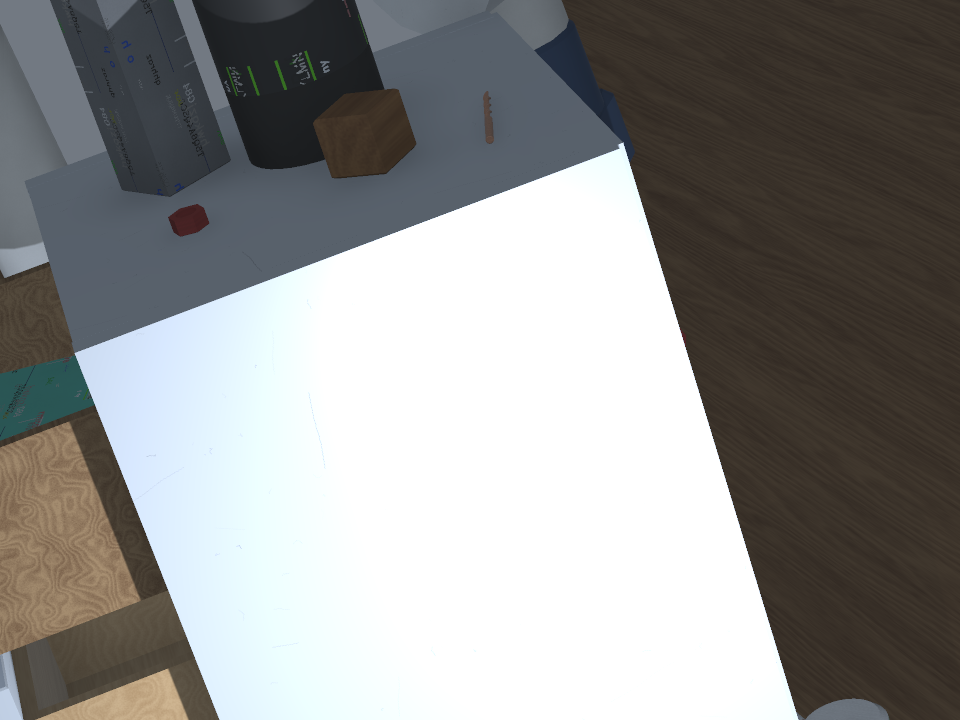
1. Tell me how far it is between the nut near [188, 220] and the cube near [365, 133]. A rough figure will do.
0.1 m
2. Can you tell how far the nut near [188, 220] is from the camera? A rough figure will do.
1.4 m
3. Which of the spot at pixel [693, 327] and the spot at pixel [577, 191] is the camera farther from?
the spot at pixel [693, 327]
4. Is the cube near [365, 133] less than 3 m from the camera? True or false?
true
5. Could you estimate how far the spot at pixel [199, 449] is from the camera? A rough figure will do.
1.4 m
